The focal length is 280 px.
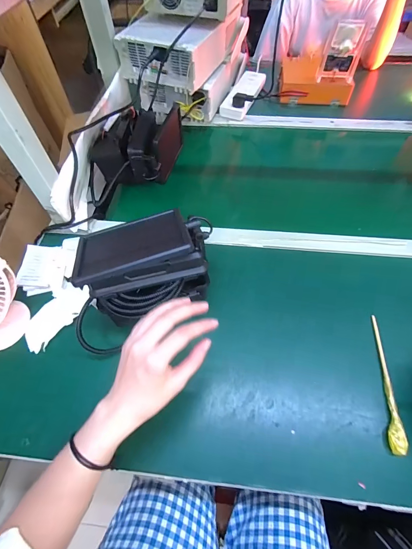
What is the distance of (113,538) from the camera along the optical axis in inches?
19.05

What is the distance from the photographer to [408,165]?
982 mm

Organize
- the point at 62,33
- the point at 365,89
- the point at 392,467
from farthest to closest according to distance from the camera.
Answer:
the point at 62,33 > the point at 365,89 > the point at 392,467

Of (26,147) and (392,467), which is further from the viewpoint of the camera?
(26,147)

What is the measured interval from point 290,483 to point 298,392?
117mm

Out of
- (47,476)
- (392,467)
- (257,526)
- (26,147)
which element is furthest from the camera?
(257,526)

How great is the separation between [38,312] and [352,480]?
551mm

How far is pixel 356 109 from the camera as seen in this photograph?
1.04m

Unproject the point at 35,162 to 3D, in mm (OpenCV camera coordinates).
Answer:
(-283, -185, 463)

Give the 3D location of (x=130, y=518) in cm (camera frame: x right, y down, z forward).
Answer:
(-13.4, 43.3, 49.5)

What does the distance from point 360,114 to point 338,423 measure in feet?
3.63

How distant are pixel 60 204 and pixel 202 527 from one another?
0.65m

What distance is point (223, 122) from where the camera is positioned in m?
0.81

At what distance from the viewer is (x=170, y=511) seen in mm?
493

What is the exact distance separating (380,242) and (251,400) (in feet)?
1.29

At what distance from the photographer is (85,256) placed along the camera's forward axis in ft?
1.33

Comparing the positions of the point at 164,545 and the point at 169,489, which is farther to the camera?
the point at 169,489

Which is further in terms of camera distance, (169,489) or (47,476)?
(169,489)

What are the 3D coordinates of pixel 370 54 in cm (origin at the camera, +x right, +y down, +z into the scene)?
(54.2, -72.8, 92.4)

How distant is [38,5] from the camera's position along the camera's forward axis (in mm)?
1356

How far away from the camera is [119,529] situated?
0.49 metres

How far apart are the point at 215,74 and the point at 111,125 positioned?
0.31 metres

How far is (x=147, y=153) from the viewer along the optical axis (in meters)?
0.61
